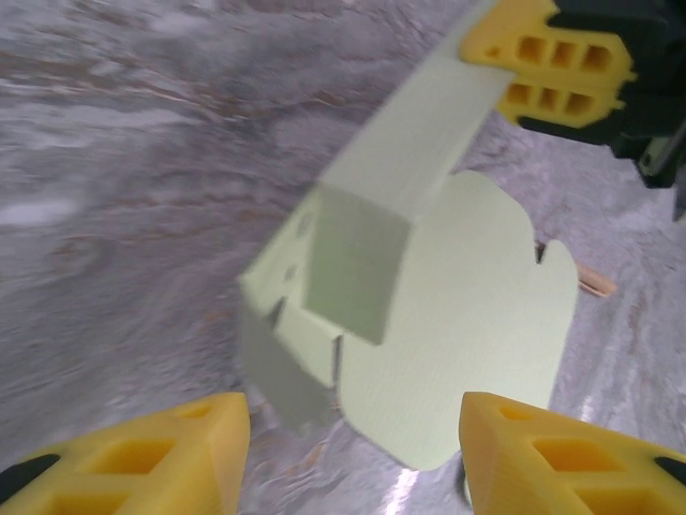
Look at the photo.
The spot at pixel column 445, row 452 sits 23.8 cm from the camera.
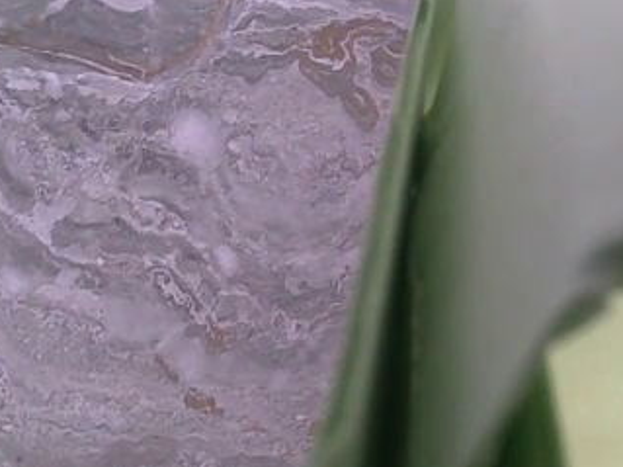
The spot at pixel column 18, row 174 sits 25.1 cm from the camera.
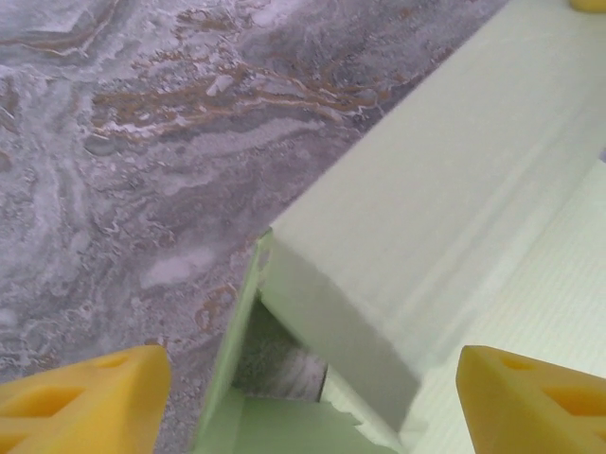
The spot at pixel column 4, row 192 sits 16.4 cm from the camera.
